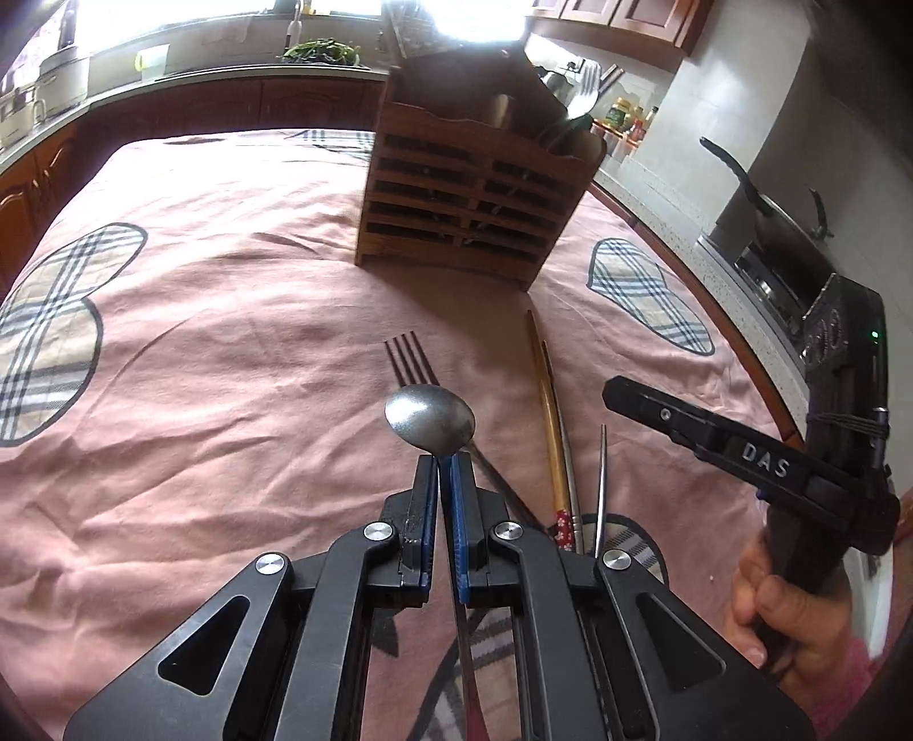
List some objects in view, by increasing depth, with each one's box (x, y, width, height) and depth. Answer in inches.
- wooden chopstick: [527, 310, 47, 241]; 5.8 in
- metal fork: [384, 331, 162, 201]; 7.5 in
- metal fork: [538, 60, 63, 91]; 7.7 in
- wooden utensil holder: [355, 100, 250, 191]; 8.1 in
- seasoning bottle: [627, 118, 18, 25]; 33.0 in
- seasoning bottle: [606, 97, 25, 34]; 37.0 in

